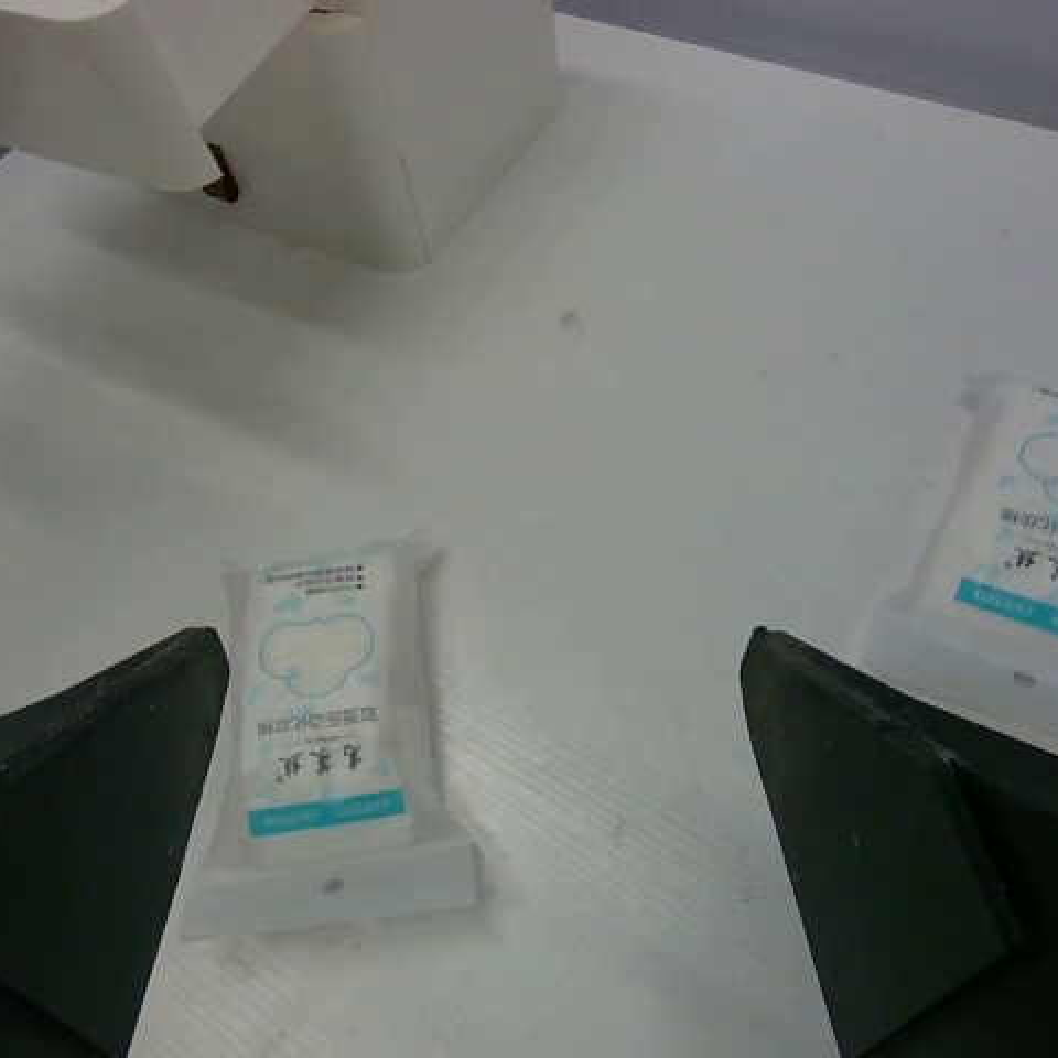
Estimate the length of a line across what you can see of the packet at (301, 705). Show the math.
True size ≈ 14.8 cm
Opposite edges: (282, 566), (331, 922)
Size in pixels = √((331 - 282)² + (922 - 566)²) = 359 px
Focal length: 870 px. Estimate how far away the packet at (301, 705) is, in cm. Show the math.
Depth = focal length · true size / size in pixels = 870 · 14.8 / 359 = 35.9 cm
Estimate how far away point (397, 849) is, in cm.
32.8
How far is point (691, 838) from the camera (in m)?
0.339
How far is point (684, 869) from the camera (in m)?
0.334
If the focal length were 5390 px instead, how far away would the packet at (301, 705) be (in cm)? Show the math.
Depth = focal length · true size / size in pixels = 5390 · 14.8 / 359 = 222.2 cm
